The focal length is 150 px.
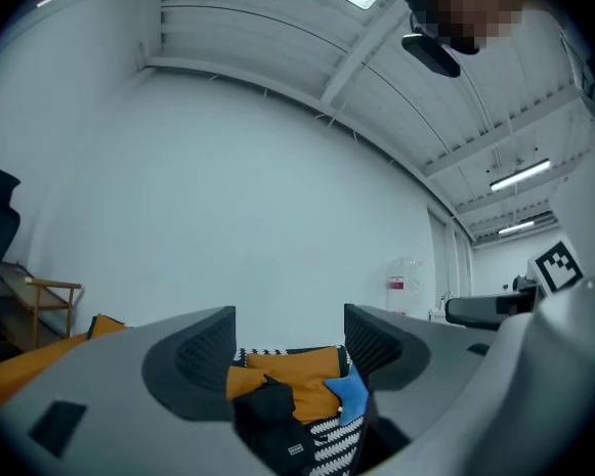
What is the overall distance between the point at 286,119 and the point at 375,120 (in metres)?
1.071

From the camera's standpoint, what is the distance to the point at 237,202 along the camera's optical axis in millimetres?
867

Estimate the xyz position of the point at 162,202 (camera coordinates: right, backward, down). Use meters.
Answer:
(-0.749, -0.676, -0.196)

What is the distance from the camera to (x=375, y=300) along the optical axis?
1.146 meters

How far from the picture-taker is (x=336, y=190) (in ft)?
4.041

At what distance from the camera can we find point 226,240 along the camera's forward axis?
79.7cm

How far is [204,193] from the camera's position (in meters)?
0.792

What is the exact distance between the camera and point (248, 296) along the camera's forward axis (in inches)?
30.63

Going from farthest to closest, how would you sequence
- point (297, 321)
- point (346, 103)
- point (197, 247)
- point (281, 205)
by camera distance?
point (346, 103) → point (281, 205) → point (297, 321) → point (197, 247)

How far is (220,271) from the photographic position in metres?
0.747

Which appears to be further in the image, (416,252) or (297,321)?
(416,252)

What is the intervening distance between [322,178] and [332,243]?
0.533 metres

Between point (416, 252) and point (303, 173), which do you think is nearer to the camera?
point (303, 173)

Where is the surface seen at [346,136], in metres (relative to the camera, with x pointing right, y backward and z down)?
(0.570, -1.539, -1.158)

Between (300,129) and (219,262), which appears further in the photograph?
(300,129)

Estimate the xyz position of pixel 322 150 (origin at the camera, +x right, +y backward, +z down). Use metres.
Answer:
(0.229, -1.290, -0.795)

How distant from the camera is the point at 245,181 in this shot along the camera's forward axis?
91.7 centimetres

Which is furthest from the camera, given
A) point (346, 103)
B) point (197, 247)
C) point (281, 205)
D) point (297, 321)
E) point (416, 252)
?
point (416, 252)

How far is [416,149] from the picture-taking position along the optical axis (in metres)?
1.675

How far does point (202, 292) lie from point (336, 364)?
84.0 cm

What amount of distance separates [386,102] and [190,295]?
235.2cm

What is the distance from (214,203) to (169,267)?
0.428 metres

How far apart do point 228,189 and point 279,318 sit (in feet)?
2.673
